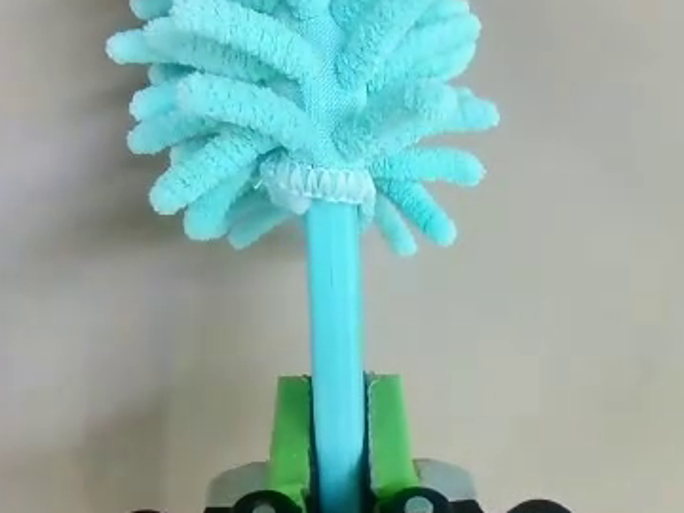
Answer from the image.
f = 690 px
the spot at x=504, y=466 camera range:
25 centimeters
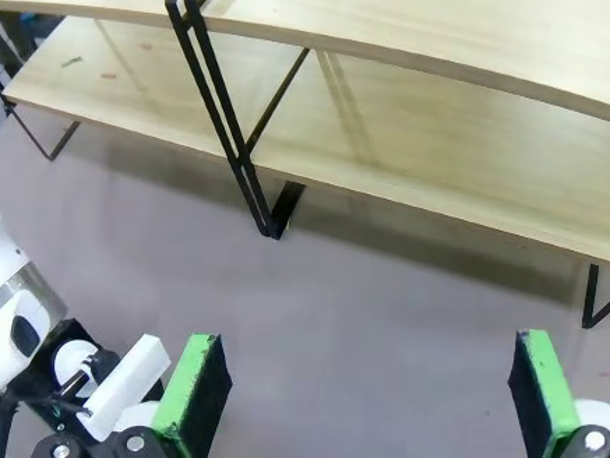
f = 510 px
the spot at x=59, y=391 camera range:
30 centimeters
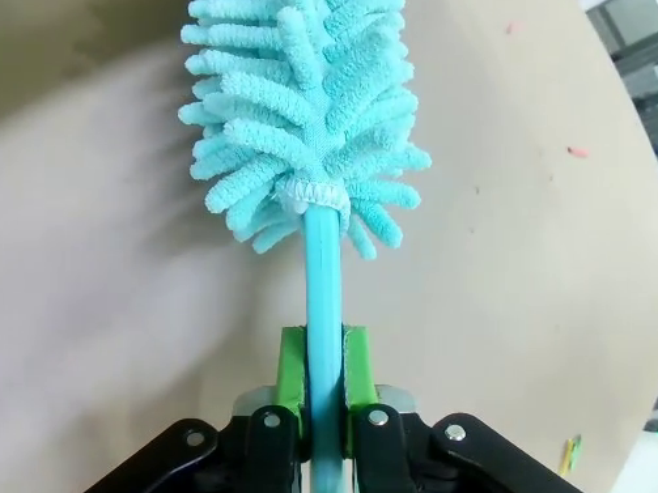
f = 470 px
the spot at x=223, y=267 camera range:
20 centimeters
